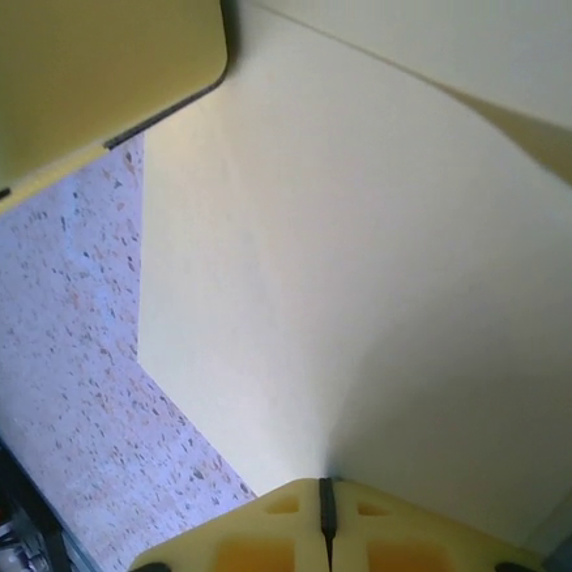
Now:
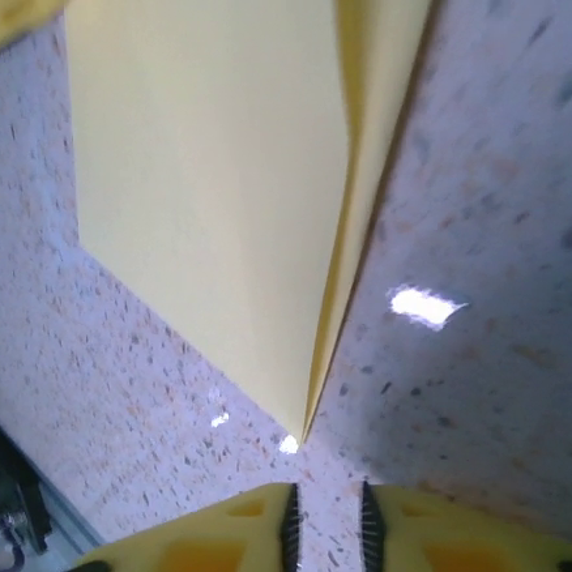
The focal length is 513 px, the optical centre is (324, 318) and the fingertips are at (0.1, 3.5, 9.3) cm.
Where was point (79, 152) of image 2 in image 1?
[147, 274]
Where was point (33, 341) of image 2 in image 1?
[69, 416]
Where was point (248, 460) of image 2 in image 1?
out of view
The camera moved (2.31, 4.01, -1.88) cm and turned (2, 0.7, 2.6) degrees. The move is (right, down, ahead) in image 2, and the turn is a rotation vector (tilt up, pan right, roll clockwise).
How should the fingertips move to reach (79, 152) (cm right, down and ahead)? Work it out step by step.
Match in image 1: (147, 274)
Lens distortion: small
Corrected for the turn = (147, 274) rotated by (-2, -0.7, -2.6) degrees = (139, 300)
Shift in y = 300 - 152 = 148 px
Pixels from centre = 300 - 318 = -18 px
Depth = (focal length × move down - pixels from centre × move ahead) / shift = (513 × 4.01 - (-18) × (-1.88)) / 148 = (2057.13 - 33.84) / 148 = 2023.29 / 148 = 13.7 cm
Right of the camera = (x - centre x) × depth / focal length = (79 - 324) × 13.7 / 513 = -6.5 cm
Down from the camera = (y - centre y) × depth / focal length = (152 - 318) × 13.7 / 513 = -4.4 cm
From the fingertips = (right, down, depth) - fingertips = (-6.5, -4.4, 13.7) - (0.1, 3.5, 9.3) = (-6.6, -7.9, 4.4) cm
Is that point where the fingertips would close? no
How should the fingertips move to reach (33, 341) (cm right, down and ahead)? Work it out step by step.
Match in image 1: (69, 416)
Lens distortion: small
Corrected for the turn = (69, 416) rotated by (-2, -0.7, -2.6) degrees = (64, 447)
Shift in y = 447 - 341 = 106 px
Pixels from centre = 447 - 318 = 129 px
Depth = (focal length × move down - pixels from centre × move ahead) / shift = (513 × 4.01 - 129 × (-1.88)) / 106 = (2057.13 - (-242.52)) / 106 = 2299.65 / 106 = 21.7 cm
Right of the camera = (x - centre x) × depth / focal length = (33 - 324) × 21.7 / 513 = -12.3 cm
Down from the camera = (y - centre y) × depth / focal length = (341 - 318) × 21.7 / 513 = 1.0 cm
From the fingertips = (right, down, depth) - fingertips = (-12.3, 1.0, 21.7) - (0.1, 3.5, 9.3) = (-12.4, -2.5, 12.4) cm
Is that point where the fingertips would close? no
